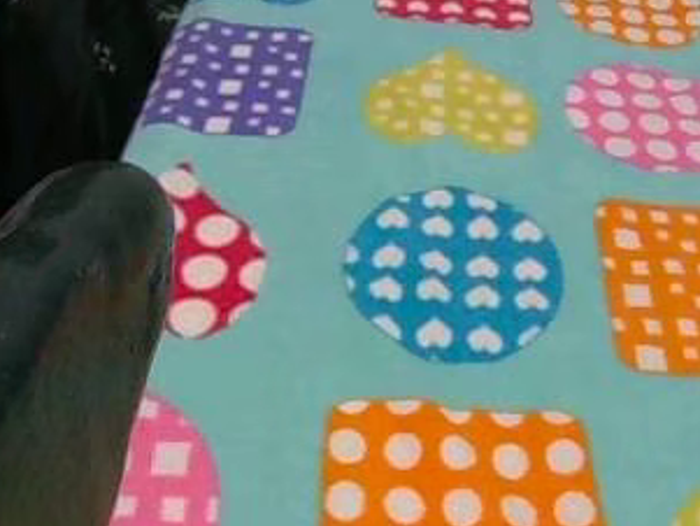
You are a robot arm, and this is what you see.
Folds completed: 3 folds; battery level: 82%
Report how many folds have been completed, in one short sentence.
3 folds have been completed.
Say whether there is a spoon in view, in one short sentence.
No, there is no spoon in view.
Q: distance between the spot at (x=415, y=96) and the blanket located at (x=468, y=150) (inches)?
Approximately 2.7 inches.
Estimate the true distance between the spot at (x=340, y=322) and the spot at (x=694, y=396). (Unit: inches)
Approximately 7.6 inches.
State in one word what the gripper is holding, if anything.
Nothing
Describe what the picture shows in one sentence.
A dark gripper finger is at the left edge over a teal surface printed with colourful patterned shapes, including circles, squares and a heart.
